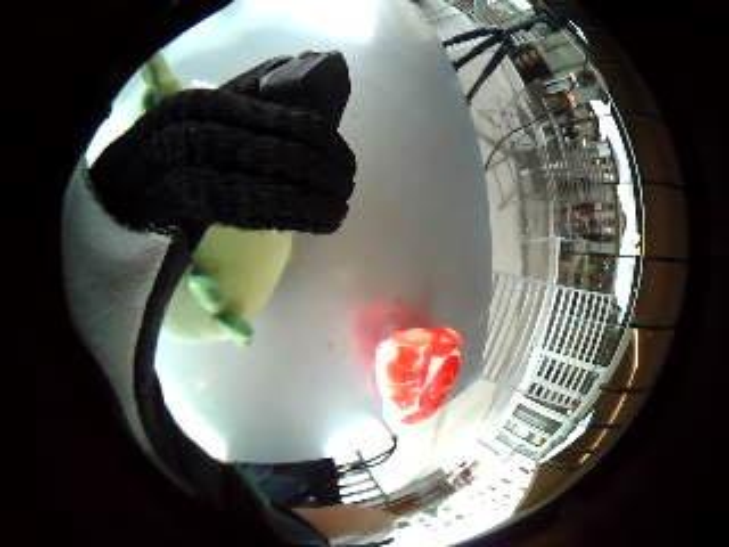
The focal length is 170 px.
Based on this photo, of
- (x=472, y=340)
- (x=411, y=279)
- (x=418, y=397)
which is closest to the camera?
(x=418, y=397)

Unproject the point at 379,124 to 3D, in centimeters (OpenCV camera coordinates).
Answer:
(1.0, -15.2, 15.4)

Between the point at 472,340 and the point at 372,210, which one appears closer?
the point at 372,210

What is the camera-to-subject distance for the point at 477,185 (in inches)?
9.19

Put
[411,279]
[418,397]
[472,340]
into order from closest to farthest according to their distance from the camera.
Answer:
[418,397] < [411,279] < [472,340]

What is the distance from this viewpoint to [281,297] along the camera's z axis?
0.133 meters

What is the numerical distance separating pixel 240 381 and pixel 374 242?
193 millimetres

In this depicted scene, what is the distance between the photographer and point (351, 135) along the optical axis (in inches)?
5.68

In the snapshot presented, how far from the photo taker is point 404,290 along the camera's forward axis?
0.184 m

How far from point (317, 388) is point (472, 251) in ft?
0.880

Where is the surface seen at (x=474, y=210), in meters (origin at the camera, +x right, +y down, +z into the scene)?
(0.161, -0.081, 0.232)

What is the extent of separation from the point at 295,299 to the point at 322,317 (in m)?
0.030

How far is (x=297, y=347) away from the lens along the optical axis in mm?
140

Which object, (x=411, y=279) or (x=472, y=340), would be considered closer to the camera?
(x=411, y=279)

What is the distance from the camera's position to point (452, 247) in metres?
0.212

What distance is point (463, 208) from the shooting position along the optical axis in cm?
21.9

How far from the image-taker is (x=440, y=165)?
19.7cm

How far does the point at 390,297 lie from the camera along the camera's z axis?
177 mm

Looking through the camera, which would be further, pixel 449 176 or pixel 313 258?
pixel 449 176

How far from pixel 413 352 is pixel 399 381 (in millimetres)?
29

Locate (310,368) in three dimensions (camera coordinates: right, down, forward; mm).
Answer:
(-58, 102, 146)

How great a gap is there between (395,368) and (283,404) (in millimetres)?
131
